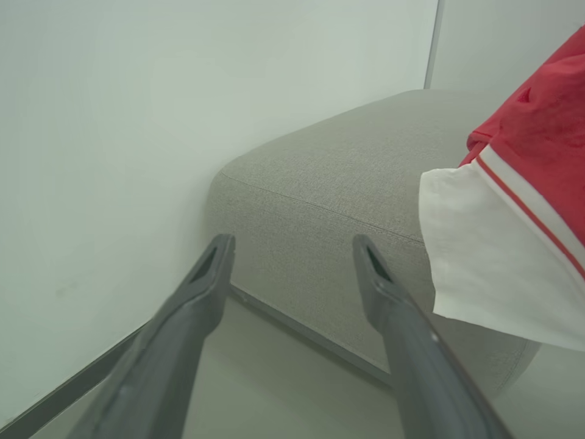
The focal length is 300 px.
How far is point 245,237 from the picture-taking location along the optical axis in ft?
1.62

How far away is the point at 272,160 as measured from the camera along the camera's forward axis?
0.52 metres

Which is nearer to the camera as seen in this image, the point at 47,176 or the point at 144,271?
the point at 47,176

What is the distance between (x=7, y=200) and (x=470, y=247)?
52.2 cm

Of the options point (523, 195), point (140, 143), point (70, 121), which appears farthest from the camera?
point (140, 143)

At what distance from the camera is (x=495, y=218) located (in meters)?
0.22

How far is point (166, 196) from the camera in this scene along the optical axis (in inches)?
21.66

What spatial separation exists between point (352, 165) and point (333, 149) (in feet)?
0.24

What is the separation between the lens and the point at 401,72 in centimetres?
134.1

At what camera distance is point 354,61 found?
964mm

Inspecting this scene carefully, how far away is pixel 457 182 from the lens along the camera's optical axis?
0.744ft

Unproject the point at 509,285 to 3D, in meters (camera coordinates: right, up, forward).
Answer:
(0.170, -0.051, 0.223)

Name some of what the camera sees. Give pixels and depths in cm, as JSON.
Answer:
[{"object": "garment", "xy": [570, 182], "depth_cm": 17.7}]

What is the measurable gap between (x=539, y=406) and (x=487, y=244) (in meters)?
0.48

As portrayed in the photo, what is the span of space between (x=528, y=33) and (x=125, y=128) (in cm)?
148.8

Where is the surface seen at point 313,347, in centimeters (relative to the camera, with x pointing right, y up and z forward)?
(4.4, -26.1, 58.9)

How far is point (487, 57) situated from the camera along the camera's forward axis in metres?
1.24

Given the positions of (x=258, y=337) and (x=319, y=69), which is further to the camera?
(x=319, y=69)
